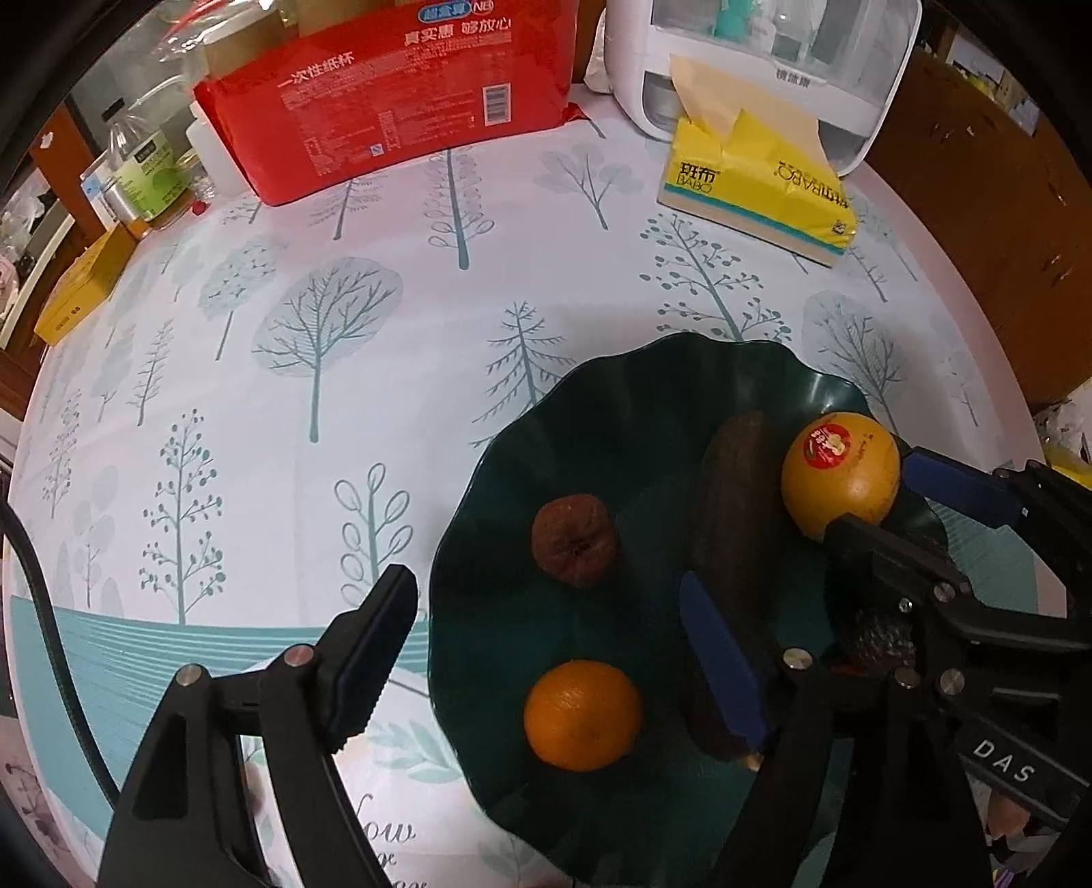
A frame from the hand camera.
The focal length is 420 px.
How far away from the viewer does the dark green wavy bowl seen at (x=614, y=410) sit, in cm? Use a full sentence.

The depth of the dark green wavy bowl seen at (x=614, y=410) is 16.5 centimetres.

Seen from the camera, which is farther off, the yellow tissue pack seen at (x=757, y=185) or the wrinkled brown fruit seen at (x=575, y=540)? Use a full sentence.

Of the two, the yellow tissue pack seen at (x=757, y=185) and the wrinkled brown fruit seen at (x=575, y=540), the farther is the yellow tissue pack.

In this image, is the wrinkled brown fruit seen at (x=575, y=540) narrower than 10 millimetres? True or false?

false

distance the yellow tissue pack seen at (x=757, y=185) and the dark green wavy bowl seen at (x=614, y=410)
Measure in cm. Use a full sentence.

The estimated distance from the dark green wavy bowl seen at (x=614, y=410) to the yellow tissue pack seen at (x=757, y=185) is 18.6 centimetres.

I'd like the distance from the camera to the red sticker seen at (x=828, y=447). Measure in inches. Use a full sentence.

The z-distance from the camera to the red sticker seen at (x=828, y=447) is 5.2 inches.

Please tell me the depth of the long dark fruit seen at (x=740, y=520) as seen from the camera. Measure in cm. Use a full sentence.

The long dark fruit seen at (x=740, y=520) appears at a camera distance of 12.8 centimetres.

